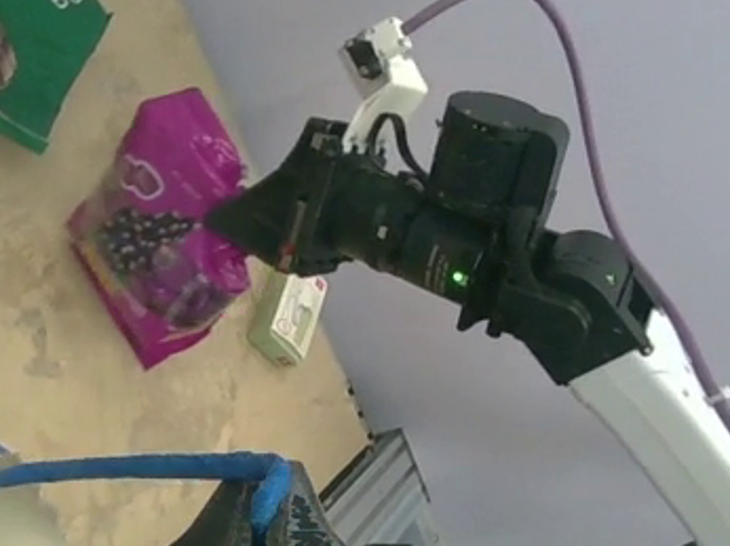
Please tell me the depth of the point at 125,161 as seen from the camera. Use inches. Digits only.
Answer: 23.6
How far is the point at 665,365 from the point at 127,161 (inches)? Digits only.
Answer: 15.3
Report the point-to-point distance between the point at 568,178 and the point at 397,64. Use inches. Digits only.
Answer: 13.2
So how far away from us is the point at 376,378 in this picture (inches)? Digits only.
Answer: 38.1
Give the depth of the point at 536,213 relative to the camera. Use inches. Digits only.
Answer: 18.6
